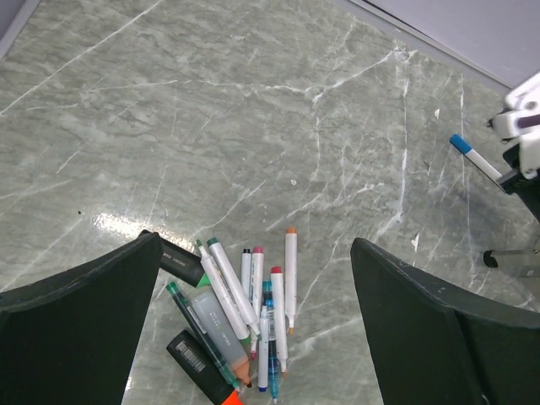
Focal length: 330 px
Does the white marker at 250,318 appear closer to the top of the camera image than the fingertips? No.
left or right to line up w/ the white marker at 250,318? I'm going with left.
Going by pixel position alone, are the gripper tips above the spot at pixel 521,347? Yes.
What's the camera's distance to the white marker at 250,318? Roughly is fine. 13 in from the camera.
